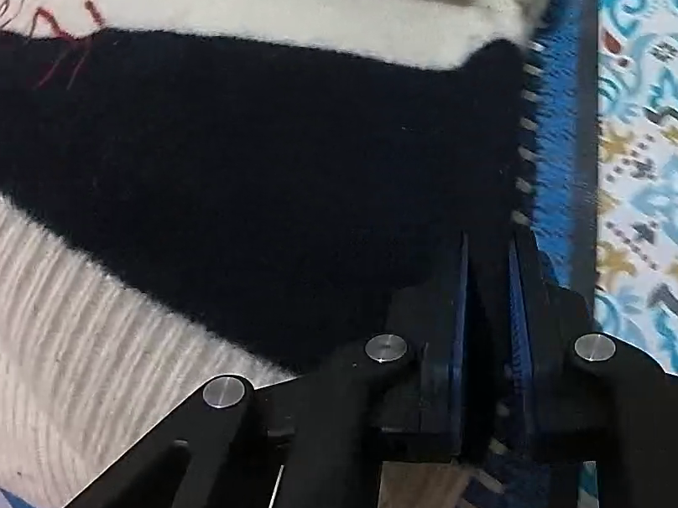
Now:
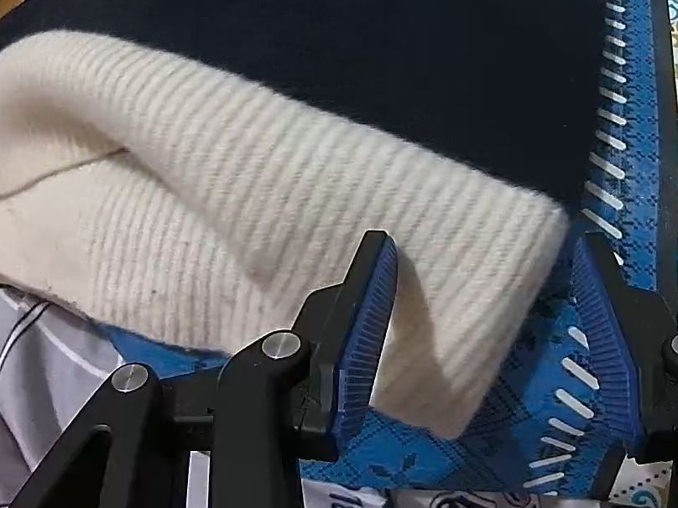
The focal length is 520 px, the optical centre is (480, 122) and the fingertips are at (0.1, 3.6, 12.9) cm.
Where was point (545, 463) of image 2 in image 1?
out of view
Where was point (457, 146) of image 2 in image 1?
[266, 340]
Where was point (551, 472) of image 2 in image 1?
out of view
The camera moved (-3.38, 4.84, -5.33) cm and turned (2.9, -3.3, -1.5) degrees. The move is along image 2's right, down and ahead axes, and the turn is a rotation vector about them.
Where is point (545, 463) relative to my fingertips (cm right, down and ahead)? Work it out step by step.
In image 1: out of view, so can't triangulate
Estimated depth ≈ 13.6 cm
Right of the camera ≈ 2.0 cm
Down from the camera ≈ 10.7 cm
From the fingertips = (right, down, depth) − fingertips = (2.0, 10.7, 13.6) − (0.1, 3.6, 12.9) = (1.9, 7.1, 0.7) cm
Between the fingers? no
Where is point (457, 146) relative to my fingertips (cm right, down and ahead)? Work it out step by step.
In image 1: (266, 340)
Lens distortion: too large to triangulate
Estimated depth ≈ 14.1 cm
Right of the camera = (x − centre x) × depth / focal length = (457 − 480) × 14.1 / 520 = -0.6 cm
Down from the camera = (y − centre y) × depth / focal length = (146 − 122) × 14.1 / 520 = 0.7 cm
From the fingertips = (right, down, depth) − fingertips = (-0.6, 0.7, 14.1) − (0.1, 3.6, 12.9) = (-0.7, -2.9, 1.2) cm
Between the fingers? no
